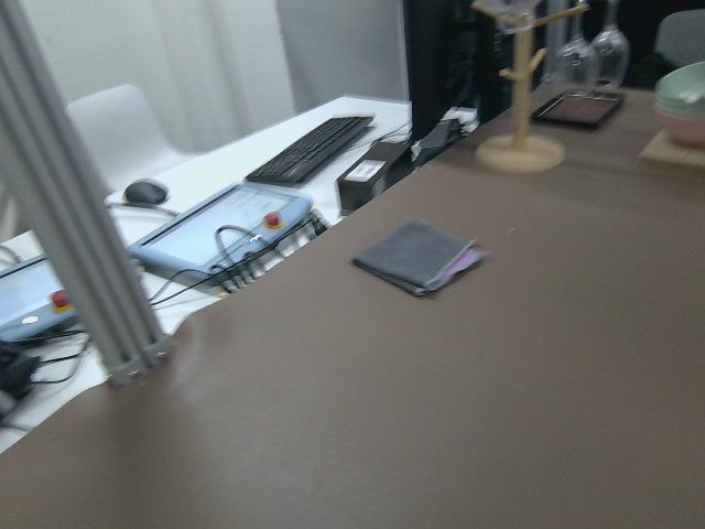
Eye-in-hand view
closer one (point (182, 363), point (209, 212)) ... Point (182, 363).
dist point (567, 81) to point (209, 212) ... 30.3 in.
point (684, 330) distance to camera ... 20.0 in.
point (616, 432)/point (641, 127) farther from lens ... Point (641, 127).
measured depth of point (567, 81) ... 41.1 in.
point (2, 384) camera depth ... 25.1 in.
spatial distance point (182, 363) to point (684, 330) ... 20.1 in.
